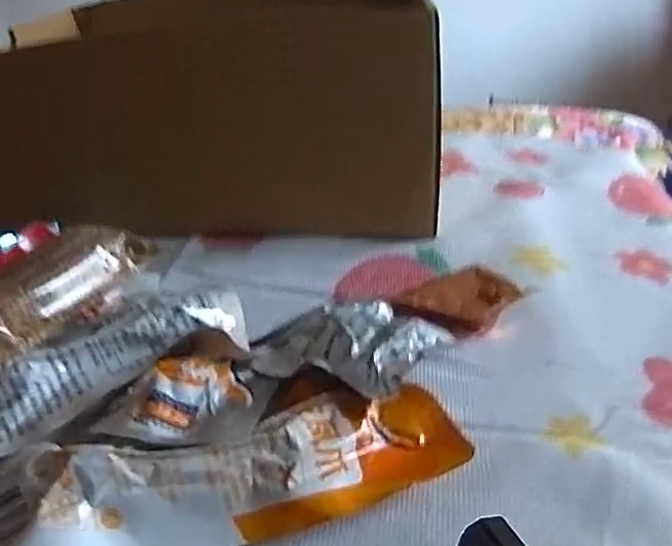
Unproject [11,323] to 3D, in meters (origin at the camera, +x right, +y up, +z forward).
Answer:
(-0.124, -0.018, 0.220)

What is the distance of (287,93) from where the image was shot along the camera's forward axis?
300 millimetres

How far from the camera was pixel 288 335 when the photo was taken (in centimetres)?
25.0

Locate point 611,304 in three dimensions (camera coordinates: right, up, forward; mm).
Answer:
(133, -12, 284)

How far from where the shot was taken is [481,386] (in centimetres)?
23.5

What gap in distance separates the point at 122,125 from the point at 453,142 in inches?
10.28

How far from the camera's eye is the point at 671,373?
238 mm

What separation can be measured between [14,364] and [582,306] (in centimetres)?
24.8

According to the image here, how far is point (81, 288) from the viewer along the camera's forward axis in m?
0.242

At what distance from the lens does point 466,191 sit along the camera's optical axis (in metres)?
0.393

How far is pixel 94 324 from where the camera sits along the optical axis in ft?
0.797

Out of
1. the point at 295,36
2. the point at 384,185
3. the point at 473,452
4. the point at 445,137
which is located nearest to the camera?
the point at 473,452

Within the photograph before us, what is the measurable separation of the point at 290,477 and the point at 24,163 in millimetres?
257

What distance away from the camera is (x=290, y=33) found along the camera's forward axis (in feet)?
0.931

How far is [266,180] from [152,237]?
0.079 metres

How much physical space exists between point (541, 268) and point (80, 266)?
22.0cm

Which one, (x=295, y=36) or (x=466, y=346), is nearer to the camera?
(x=466, y=346)

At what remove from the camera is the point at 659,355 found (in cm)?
24.9

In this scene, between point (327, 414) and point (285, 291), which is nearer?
point (327, 414)

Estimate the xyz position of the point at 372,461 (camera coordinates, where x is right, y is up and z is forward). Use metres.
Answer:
(0.012, -0.057, 0.188)

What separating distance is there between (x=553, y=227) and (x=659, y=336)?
0.352 ft

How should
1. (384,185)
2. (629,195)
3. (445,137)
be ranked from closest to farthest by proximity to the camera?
1. (384,185)
2. (629,195)
3. (445,137)
